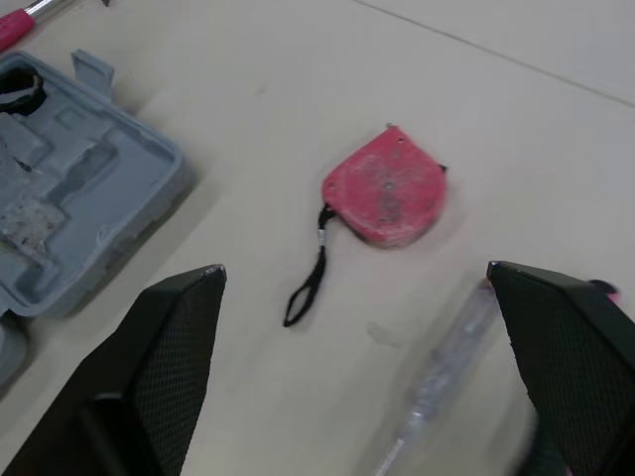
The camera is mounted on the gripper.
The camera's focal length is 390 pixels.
Input: closer to camera: the spot at pixel (126, 225) or the spot at pixel (506, 71)?
Output: the spot at pixel (126, 225)
Input: Roughly how far is the spot at pixel (126, 225) from the spot at pixel (506, 71) in the actual scene?
Output: roughly 252 millimetres
Input: Give the depth of the spot at pixel (478, 358) relative to the camera.
Output: roughly 181 millimetres
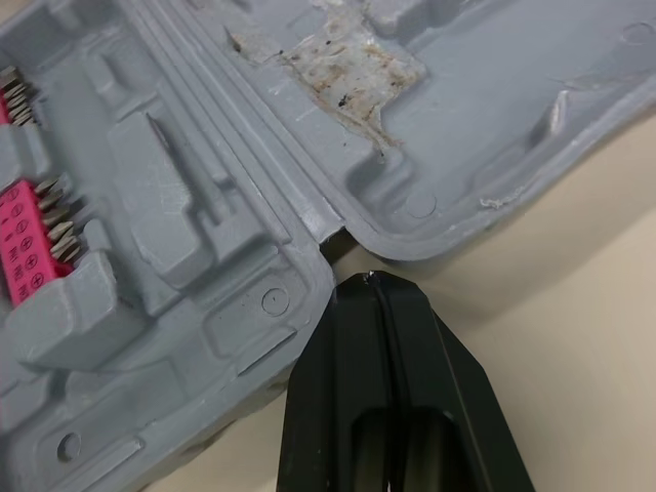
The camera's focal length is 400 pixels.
Input: closer to camera: the spot at pixel (104, 53) or the spot at pixel (73, 304)?
Output: the spot at pixel (73, 304)
Input: Roughly how far is the spot at pixel (528, 32) from the spot at pixel (104, 53) in the actual scene?
Output: roughly 165 millimetres
Input: Give the depth of the spot at pixel (261, 21) relative to the camera.
Output: roughly 154 millimetres
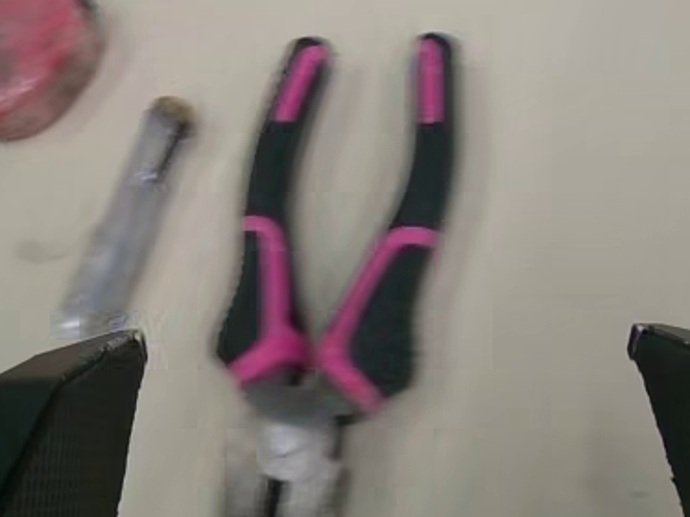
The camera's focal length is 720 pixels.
Input: closer to camera: the spot at pixel (368, 165) or the spot at pixel (96, 93)?
Output: the spot at pixel (368, 165)
Input: Roughly how far is the spot at pixel (8, 176) from the spot at pixel (480, 462) in the actual scene?
Output: roughly 173 millimetres
Input: Give the depth of the spot at pixel (235, 205) relative to the camera.
Output: roughly 208 millimetres
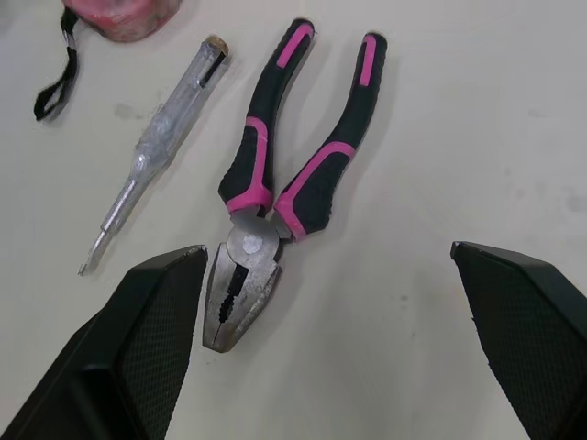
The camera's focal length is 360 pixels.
Input: closer to camera: the spot at pixel (517, 184) or the spot at pixel (380, 412)?
Output: the spot at pixel (380, 412)
Input: Roughly how far is the spot at pixel (501, 186) from the spot at pixel (165, 214) in the actual scene?
Output: roughly 151 millimetres
Input: Give the depth of the spot at pixel (165, 214) relative to the camera.
Output: roughly 172 millimetres
